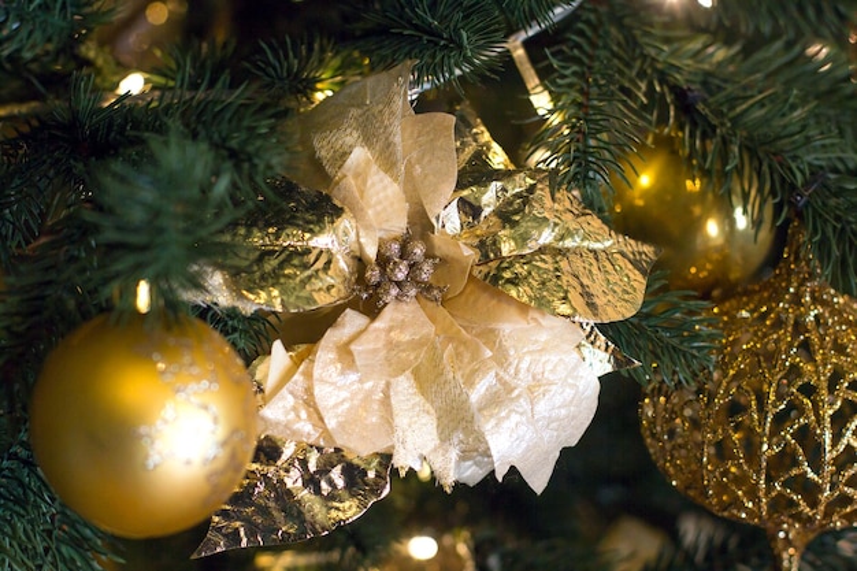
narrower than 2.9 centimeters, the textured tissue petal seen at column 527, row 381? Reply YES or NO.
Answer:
NO
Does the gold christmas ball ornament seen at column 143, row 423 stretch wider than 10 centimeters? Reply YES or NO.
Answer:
NO
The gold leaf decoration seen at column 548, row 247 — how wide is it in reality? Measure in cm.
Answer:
approximately 4.0 centimeters
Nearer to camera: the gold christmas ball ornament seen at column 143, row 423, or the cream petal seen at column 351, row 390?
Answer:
the gold christmas ball ornament
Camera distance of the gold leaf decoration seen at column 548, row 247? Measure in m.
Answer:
approximately 0.402 meters
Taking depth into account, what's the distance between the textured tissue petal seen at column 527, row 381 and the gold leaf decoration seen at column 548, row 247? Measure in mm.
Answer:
approximately 46 millimeters
